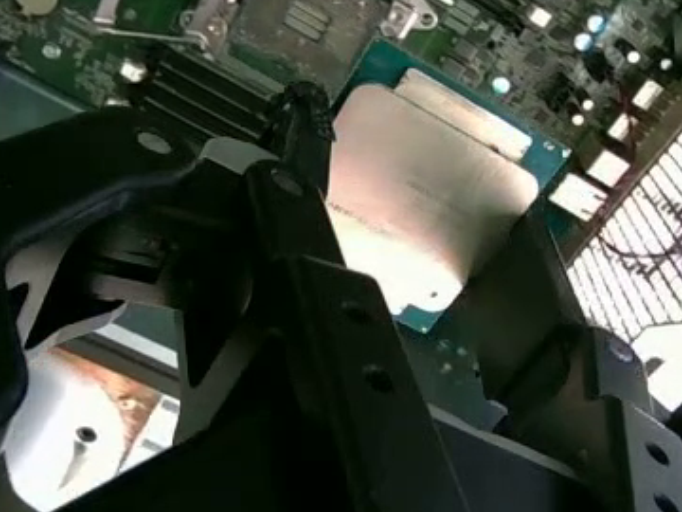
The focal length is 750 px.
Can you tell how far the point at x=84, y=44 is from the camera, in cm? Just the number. 35.7
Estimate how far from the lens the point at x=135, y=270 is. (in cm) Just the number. 10.8
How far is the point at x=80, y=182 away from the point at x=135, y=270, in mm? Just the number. 17
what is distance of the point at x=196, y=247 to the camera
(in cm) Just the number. 11.0
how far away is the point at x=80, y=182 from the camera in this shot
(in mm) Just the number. 96
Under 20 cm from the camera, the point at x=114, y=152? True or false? true
